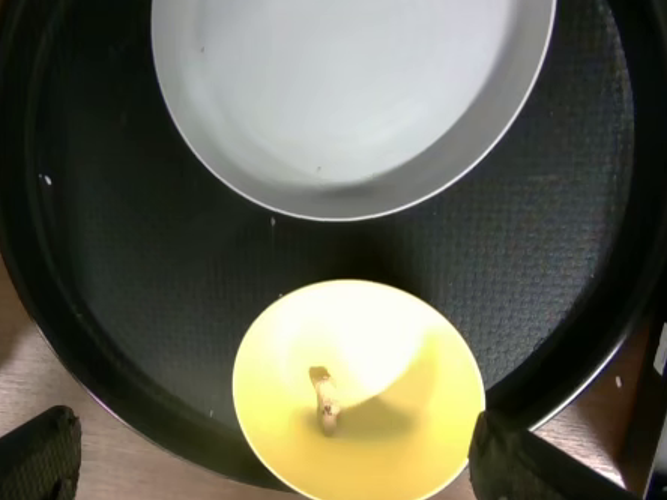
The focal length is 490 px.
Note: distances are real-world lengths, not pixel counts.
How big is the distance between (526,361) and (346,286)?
10.7cm

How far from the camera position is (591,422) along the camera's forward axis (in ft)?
0.91

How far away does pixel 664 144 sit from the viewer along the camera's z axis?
0.771ft

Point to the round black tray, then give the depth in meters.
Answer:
(607,257), 0.257 meters

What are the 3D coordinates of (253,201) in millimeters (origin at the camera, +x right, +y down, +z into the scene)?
(-46, -27, 273)

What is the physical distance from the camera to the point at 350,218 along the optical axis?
0.26 meters

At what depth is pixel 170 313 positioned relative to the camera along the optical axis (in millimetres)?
292

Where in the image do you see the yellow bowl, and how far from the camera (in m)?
(382,439), 0.274 m

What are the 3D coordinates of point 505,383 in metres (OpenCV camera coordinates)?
(0.092, 0.072, 0.275)

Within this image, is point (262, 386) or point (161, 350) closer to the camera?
point (262, 386)

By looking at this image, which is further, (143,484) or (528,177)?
(143,484)

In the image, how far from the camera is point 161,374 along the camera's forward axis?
301 mm

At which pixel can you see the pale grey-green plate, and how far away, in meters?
[352, 92], 0.254 meters

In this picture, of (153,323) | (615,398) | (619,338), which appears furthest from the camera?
(153,323)

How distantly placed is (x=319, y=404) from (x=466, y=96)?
0.18 m

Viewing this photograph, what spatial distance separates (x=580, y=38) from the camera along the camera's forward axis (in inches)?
9.44

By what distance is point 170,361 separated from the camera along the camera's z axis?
11.75 inches

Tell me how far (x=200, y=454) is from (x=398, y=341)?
14.2cm

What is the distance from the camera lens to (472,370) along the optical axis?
23.9 cm

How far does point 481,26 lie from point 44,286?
28.8 cm
